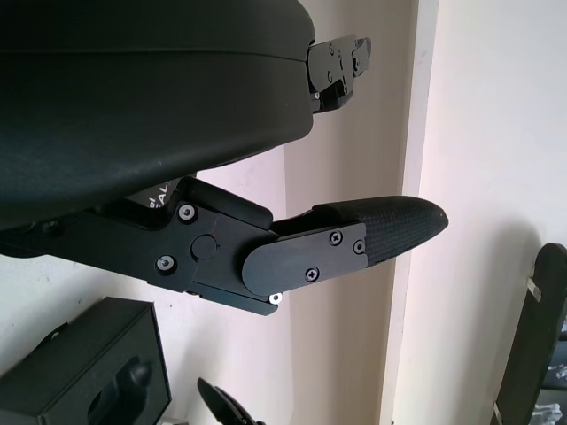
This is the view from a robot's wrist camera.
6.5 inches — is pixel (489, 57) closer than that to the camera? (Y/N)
N
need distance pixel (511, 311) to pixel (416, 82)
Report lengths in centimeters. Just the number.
20.4
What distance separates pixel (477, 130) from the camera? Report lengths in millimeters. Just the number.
234
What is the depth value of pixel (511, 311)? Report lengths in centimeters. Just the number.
28.4
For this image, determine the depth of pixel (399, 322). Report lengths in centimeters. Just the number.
28.7
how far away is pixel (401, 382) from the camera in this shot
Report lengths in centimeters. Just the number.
32.8
